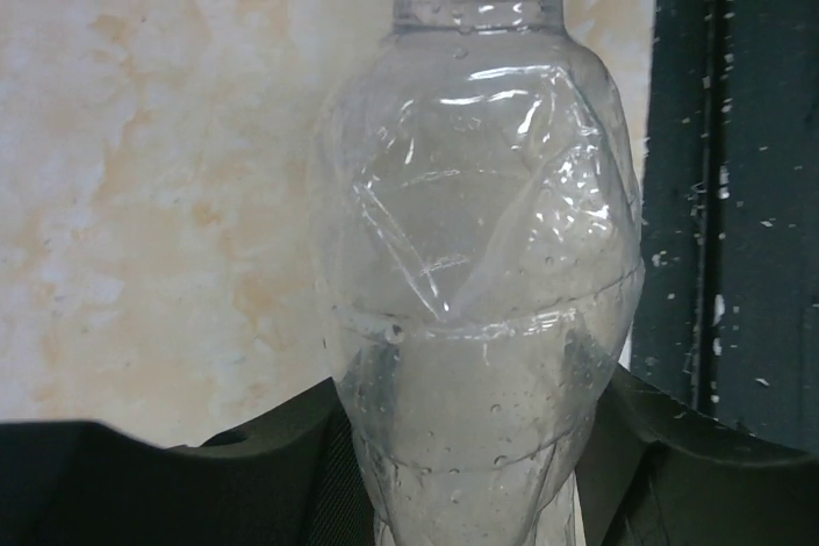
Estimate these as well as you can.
> Is the bottle at (476, 191) less than 18 cm from the gripper's fingertips?
1: Yes 2: No
1
